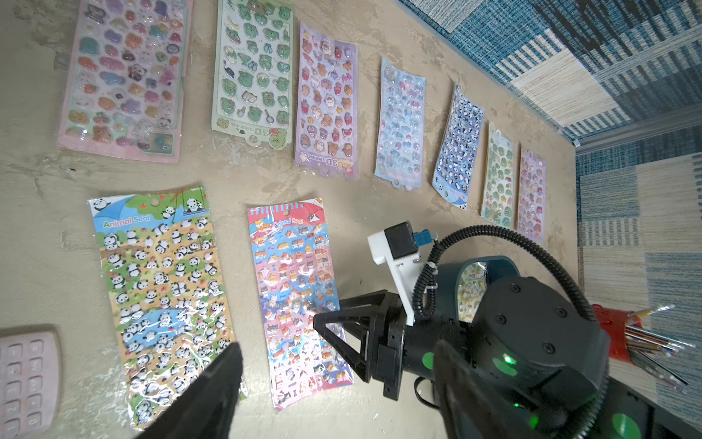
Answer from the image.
Operator: What's the forward offset of the green sticker sheet at (252, 96) from the fingertips along the tool axis, in m? Roughly is fine. Reply in plain English.
Robot: 0.27 metres ahead.
Operator: For alignment with the lilac sticker sheet at (327, 92), how should the TCP move across and up or down in its own frame, in m? Roughly is fine. Reply in plain English.
Robot: Jog 0.02 metres left and 0.07 metres up.
Operator: Would moving the gripper 0.24 metres in its pointing direction leave it still before the lilac sticker sheet at (327, 92)? Write 1 for yes and 0 for no.
Robot: 1
Operator: how far left-right is the green sticker sheet at (252, 96) relative to the hand
Use m. Roughly is fine. Reply in plain English.
Robot: Around 0.11 metres left.
Operator: Tell me the up/down offset of the green sticker sheet at (252, 96) relative to the end effector's line of sight in the wrist image. Use m. Roughly is fine. Reply in plain English.
Robot: You need 0.07 metres up.
